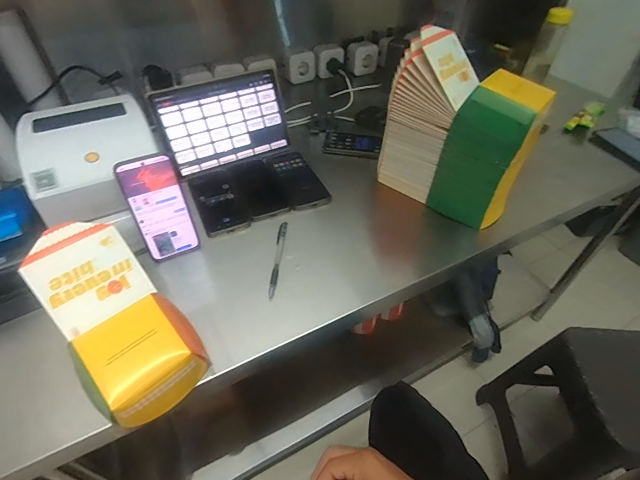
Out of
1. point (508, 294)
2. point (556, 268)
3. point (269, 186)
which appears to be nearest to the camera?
point (269, 186)

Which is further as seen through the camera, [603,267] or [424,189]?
[603,267]

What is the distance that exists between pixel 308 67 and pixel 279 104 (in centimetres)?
35.3

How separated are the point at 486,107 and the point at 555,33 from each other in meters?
0.768

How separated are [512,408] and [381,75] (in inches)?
45.41

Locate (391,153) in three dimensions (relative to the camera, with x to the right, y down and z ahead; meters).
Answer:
(0.134, -0.163, 0.671)

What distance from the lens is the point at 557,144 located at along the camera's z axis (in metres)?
0.815

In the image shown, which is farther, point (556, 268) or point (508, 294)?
point (556, 268)

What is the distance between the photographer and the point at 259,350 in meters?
0.713

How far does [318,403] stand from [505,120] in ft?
3.224

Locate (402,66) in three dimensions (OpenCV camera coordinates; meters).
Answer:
(0.133, -0.280, 0.575)

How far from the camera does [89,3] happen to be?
1050 mm

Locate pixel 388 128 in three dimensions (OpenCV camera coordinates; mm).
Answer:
(124, -202, 648)

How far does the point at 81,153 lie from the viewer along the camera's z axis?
0.504 metres

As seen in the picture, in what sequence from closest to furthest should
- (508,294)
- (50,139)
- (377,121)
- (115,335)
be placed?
(115,335), (50,139), (377,121), (508,294)

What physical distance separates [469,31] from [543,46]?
229 millimetres

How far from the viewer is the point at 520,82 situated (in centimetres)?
55.7

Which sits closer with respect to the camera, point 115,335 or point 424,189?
point 115,335

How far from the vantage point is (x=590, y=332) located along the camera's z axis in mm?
842

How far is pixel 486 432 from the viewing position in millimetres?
1138

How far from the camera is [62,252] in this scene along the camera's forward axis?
1.390 ft

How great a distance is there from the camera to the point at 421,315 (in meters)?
1.236

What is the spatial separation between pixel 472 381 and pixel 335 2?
1562 millimetres
